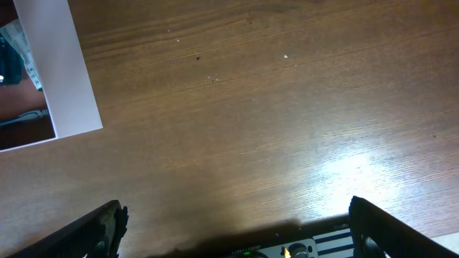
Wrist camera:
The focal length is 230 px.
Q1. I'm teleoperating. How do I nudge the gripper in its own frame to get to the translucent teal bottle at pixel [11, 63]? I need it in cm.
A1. left: 29.0, up: 2.2, forward: 24.2

